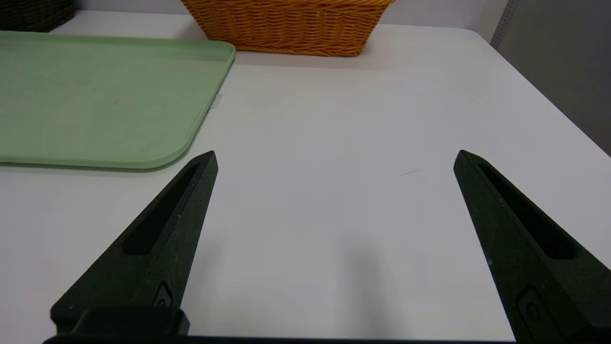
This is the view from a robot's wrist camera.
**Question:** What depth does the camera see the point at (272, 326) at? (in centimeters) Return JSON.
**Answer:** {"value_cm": 17.5}

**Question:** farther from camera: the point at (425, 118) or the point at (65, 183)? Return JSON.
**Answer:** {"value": "point at (425, 118)"}

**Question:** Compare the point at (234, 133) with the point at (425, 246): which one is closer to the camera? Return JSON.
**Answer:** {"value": "point at (425, 246)"}

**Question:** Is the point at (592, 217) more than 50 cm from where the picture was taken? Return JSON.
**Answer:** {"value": false}

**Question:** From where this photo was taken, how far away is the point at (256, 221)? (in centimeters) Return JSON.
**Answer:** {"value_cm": 22.9}

